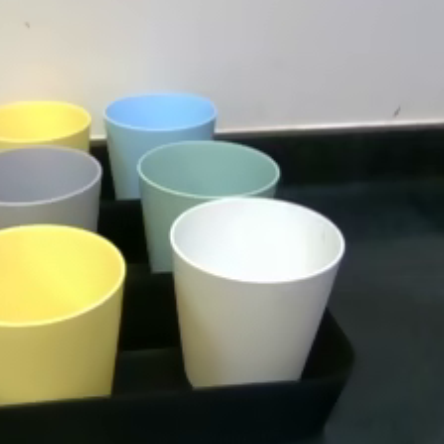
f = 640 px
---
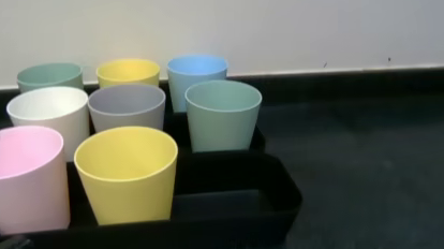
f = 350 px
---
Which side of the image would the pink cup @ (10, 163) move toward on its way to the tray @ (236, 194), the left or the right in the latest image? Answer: right
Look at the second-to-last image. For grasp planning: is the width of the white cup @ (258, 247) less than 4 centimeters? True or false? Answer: false
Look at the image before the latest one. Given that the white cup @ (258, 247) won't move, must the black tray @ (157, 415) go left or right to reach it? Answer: right
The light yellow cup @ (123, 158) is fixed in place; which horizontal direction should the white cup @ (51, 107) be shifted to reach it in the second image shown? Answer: right
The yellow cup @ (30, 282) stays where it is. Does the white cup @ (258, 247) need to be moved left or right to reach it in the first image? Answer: left
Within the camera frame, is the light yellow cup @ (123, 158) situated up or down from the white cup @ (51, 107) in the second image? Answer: down
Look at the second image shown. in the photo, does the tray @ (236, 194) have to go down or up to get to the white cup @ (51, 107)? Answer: up
